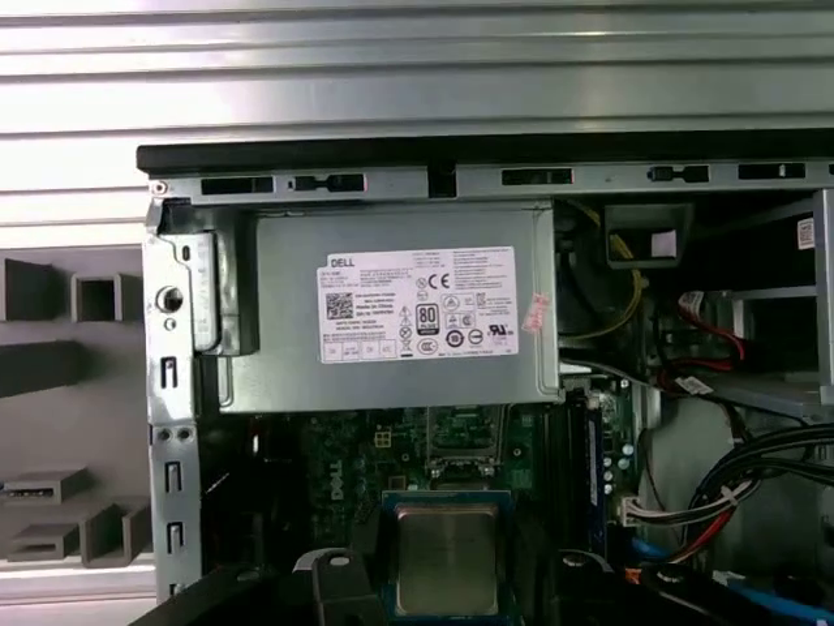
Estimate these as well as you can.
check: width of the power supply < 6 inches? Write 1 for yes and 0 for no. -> 1
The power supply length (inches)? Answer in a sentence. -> Measured end to end, the power supply is approximately 4.6 inches.
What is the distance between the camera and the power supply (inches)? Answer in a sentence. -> The power supply is at a depth of 8.0 inches.
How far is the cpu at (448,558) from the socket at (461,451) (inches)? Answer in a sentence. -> From the cpu to the socket it is 7.7 inches.
